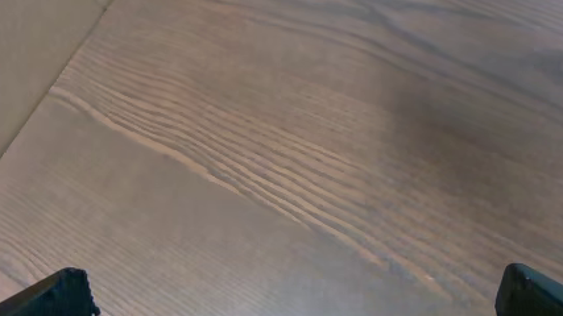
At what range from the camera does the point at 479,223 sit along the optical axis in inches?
15.24

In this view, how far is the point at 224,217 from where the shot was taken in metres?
0.437

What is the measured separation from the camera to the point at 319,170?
433 mm

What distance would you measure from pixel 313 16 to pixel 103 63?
268mm

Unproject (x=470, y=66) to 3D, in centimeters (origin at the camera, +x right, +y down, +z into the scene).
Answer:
(19.5, -9.5, 43.5)

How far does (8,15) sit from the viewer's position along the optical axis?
1.492 ft

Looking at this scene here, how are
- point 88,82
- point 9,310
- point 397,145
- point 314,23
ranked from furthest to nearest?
point 88,82
point 314,23
point 397,145
point 9,310

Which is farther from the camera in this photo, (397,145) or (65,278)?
(397,145)

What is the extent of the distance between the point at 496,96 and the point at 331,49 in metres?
0.177

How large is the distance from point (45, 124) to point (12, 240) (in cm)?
13.9

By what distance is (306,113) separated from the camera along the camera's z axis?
455 mm

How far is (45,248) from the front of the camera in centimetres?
46.8

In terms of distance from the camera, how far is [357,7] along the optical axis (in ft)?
1.590

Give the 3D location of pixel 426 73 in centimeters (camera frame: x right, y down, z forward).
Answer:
(15.2, -8.9, 44.3)

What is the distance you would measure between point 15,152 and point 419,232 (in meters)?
0.471

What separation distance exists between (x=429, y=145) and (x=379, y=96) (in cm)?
7.2

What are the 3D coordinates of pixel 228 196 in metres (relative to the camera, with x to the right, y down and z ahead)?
(-0.054, 0.039, 0.444)

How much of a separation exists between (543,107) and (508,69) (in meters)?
0.051

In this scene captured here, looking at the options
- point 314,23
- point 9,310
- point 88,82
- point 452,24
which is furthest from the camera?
point 88,82

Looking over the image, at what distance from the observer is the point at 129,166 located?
0.478 metres

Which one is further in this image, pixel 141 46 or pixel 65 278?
pixel 141 46

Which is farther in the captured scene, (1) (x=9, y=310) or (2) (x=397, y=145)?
(2) (x=397, y=145)

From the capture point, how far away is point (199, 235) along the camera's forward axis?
0.437 meters
